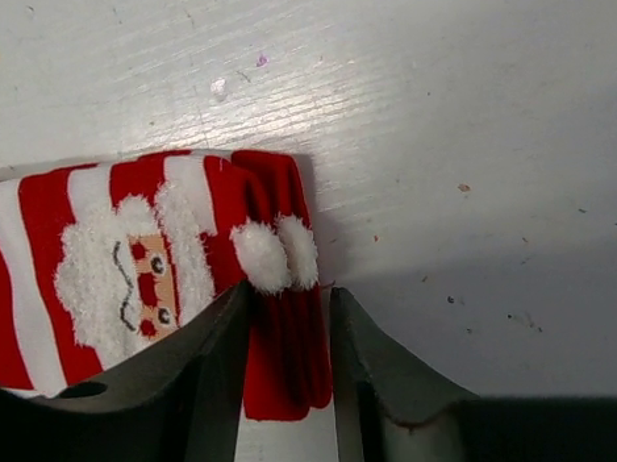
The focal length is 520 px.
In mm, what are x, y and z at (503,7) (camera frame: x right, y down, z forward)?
(49, -56, 128)

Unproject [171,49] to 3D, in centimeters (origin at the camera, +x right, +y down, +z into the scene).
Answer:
(-4.1, -5.5, 15.6)

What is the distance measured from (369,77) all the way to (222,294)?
0.232 feet

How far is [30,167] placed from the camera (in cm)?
17.8

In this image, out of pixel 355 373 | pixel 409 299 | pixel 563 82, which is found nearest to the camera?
pixel 355 373

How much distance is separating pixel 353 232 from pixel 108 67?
0.09m

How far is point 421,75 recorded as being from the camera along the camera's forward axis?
0.14m

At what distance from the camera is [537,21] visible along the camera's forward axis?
0.416 ft

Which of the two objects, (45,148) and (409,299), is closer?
(409,299)

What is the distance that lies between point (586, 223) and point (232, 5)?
11.4 cm

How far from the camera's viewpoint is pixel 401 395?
73 mm

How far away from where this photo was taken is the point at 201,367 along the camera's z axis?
95 millimetres

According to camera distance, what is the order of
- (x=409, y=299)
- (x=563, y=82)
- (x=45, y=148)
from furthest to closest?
(x=45, y=148), (x=409, y=299), (x=563, y=82)

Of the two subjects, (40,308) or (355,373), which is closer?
(355,373)

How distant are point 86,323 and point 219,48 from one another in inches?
3.60

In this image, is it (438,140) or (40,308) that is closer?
(438,140)

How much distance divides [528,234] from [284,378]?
0.250 ft

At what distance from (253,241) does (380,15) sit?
0.226ft

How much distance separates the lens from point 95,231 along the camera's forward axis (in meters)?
0.15

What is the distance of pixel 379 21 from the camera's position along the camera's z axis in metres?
0.14

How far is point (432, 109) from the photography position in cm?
13.7

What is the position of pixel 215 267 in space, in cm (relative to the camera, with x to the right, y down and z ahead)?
(-2.5, 1.0, 13.9)

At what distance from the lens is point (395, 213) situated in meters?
0.14
